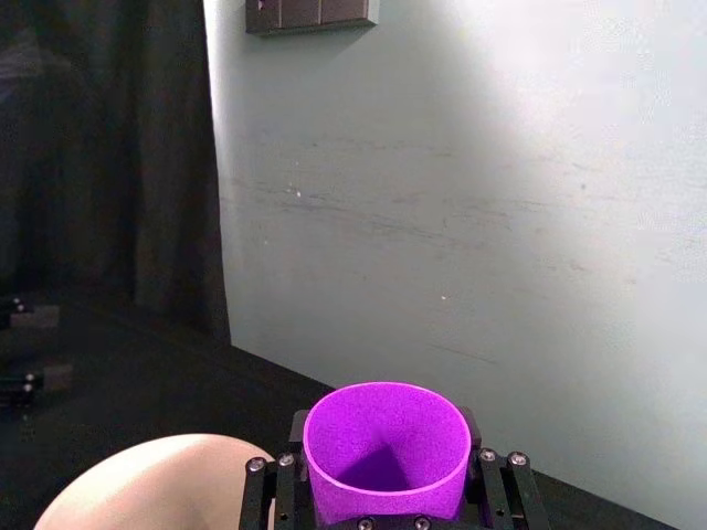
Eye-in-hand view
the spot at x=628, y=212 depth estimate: 58.9 centimetres
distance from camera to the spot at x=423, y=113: 71.6 centimetres
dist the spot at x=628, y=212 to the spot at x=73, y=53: 95.7 centimetres
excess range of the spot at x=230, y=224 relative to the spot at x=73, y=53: 23.4 centimetres
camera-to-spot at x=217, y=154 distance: 99.5 centimetres
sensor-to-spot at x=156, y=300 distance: 95.2 centimetres
